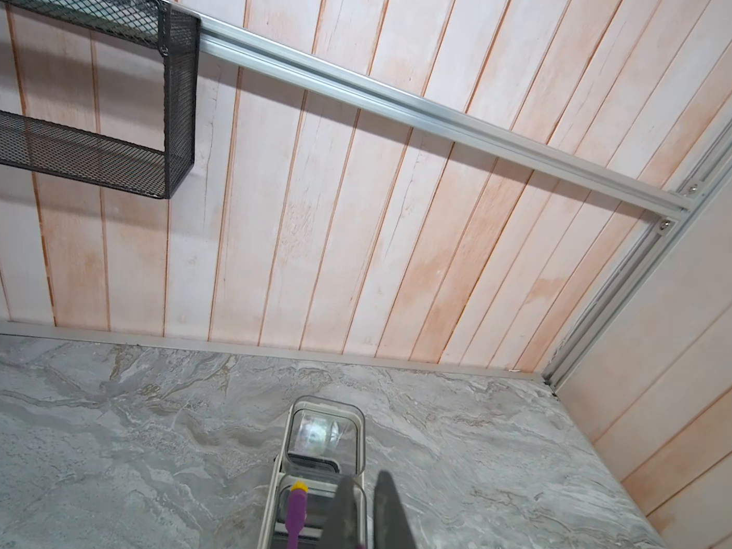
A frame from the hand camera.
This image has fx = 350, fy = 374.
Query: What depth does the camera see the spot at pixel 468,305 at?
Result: about 61.8 centimeters
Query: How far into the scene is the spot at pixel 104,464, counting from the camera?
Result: about 34.9 centimeters
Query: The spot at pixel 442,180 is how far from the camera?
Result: about 49.9 centimeters
